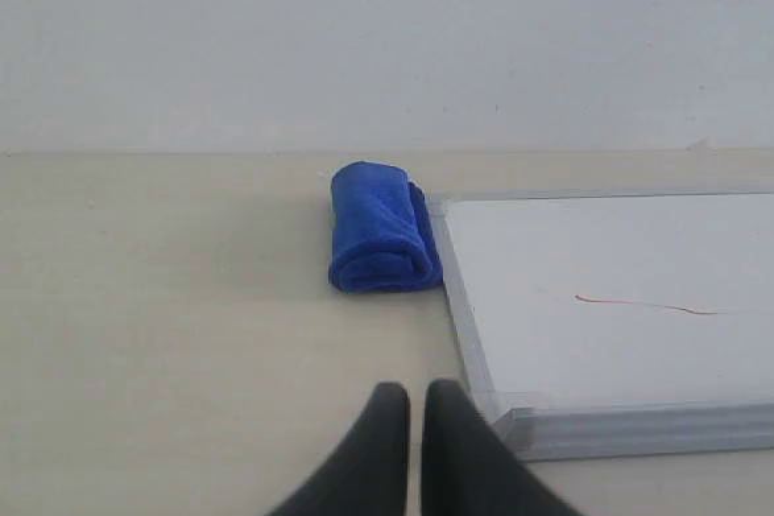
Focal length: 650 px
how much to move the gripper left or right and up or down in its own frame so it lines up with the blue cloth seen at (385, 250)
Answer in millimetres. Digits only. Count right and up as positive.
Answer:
(-25, -62)
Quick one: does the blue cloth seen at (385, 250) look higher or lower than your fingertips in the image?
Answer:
higher
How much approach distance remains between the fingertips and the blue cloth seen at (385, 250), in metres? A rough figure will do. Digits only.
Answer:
0.33
